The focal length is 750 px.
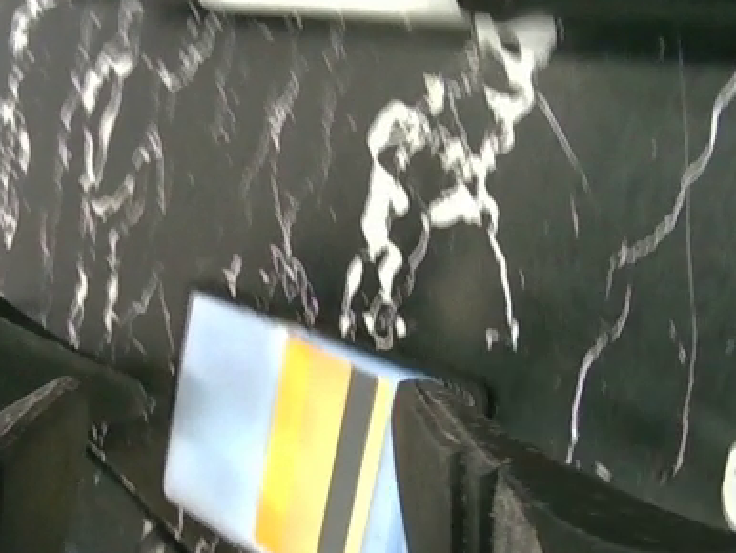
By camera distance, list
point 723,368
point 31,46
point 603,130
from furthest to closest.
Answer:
point 31,46
point 603,130
point 723,368

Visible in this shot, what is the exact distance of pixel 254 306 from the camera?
30.8 centimetres

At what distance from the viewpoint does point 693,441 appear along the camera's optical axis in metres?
0.197

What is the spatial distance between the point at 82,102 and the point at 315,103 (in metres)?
0.185

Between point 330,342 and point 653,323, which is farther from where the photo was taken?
point 330,342

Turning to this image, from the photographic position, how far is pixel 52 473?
9.1 centimetres

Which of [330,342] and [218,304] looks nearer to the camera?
[330,342]

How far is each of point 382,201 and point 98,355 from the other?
8.29 inches

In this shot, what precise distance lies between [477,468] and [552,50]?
0.159 metres

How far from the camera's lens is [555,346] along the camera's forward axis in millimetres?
221

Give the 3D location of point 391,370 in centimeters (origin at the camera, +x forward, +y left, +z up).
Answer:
(25.0, -0.7, -3.1)

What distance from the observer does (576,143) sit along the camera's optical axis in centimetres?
21.8

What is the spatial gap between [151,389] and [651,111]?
25.4 cm

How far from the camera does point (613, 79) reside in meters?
0.212

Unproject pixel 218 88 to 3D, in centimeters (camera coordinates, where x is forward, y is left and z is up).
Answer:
(32.5, 6.5, 8.2)

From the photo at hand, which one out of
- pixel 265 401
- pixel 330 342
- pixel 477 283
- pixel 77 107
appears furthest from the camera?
pixel 77 107

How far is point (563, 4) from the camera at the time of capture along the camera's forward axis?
7.44 inches

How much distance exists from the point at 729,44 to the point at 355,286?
0.440ft

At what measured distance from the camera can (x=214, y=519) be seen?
1.014ft

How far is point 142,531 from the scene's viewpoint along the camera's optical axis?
0.369 metres

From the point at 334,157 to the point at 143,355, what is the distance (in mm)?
154

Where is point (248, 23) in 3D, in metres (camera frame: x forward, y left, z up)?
(0.312, 0.050, 0.105)

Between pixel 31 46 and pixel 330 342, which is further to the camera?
pixel 31 46
